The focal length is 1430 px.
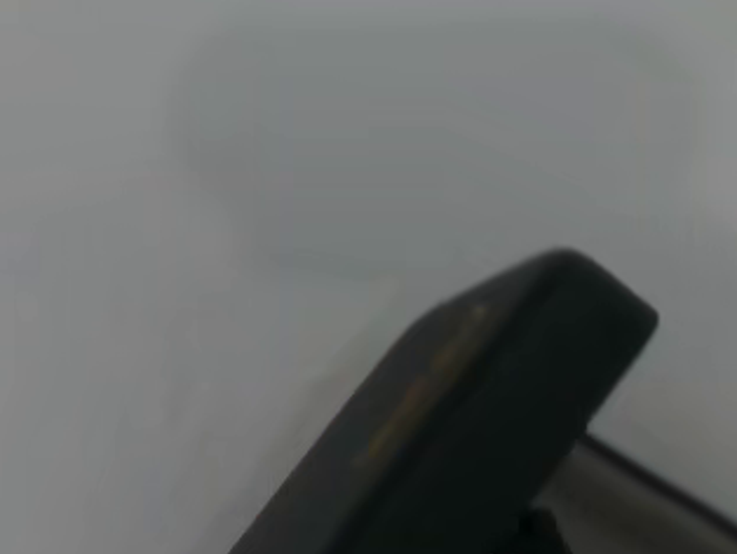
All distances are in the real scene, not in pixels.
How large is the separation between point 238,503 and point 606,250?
0.276ft

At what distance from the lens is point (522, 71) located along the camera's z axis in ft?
0.959

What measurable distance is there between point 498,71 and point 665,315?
0.061 meters

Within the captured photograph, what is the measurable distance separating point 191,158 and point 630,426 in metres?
0.102

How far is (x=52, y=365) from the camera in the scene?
0.273 metres

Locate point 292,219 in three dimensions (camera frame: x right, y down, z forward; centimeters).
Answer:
(-1.5, -1.1, 28.2)

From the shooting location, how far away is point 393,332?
270mm

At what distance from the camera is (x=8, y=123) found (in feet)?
0.974

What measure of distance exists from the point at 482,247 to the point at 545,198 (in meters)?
0.016

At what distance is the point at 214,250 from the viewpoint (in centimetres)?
28.0

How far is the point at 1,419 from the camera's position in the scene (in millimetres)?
269

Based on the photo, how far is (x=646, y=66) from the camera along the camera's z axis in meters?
0.290

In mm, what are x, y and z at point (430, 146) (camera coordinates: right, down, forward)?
(12, -26, 287)

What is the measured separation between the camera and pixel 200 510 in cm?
25.8

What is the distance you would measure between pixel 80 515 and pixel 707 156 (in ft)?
0.449

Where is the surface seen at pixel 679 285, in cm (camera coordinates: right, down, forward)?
(5.7, 0.2, 27.0)

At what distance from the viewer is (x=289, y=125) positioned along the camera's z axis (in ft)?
0.955
